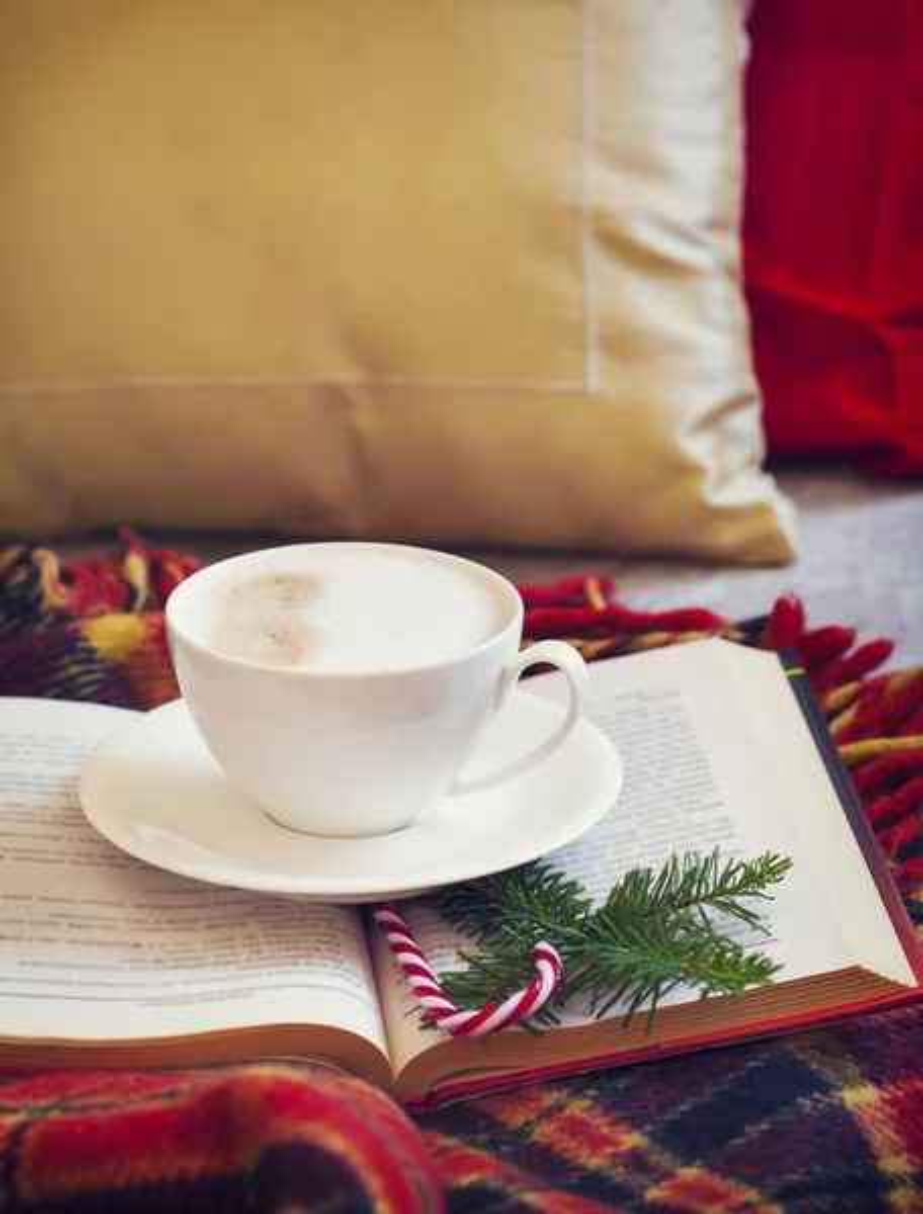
(1) How long is the white coffee cup?
[A] 475 millimeters
[B] 233 millimeters
[C] 115 millimeters
Solution: C
(2) I'm about to grab the candy cane at x=444, y=1004. How wide is it?
[A] 57 millimeters
[B] 32 millimeters
Solution: B
(3) Give me the direct distance from the green fir sprig at x=612, y=931 to the white saucer at x=399, y=864.
[A] 35 millimeters
[B] 63 millimeters
Solution: B
(4) Camera-to-white saucer range?
[A] 246 millimeters
[B] 615 millimeters
[C] 389 millimeters
Solution: B
(5) Compute the depth of the white coffee cup in camera coordinates.
[A] 588 millimeters
[B] 346 millimeters
Solution: A
(6) How long does the white saucer measure from end to end?
[A] 285 millimeters
[B] 150 millimeters
Solution: B
